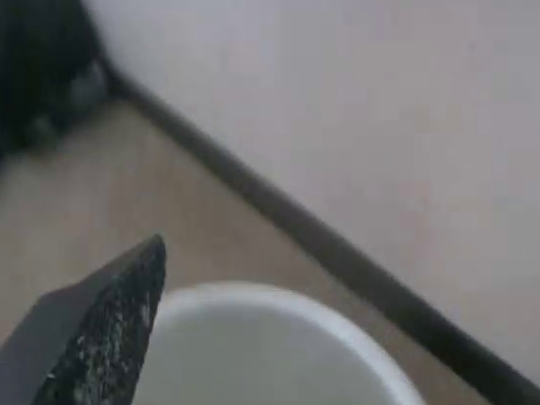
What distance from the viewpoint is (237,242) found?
713 millimetres

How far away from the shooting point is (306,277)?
64.7cm

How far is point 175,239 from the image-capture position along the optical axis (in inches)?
29.08

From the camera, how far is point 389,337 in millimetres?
554

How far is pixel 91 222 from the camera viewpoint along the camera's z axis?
2.565 feet

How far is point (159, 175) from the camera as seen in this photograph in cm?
82.1

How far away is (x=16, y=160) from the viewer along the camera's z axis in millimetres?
904
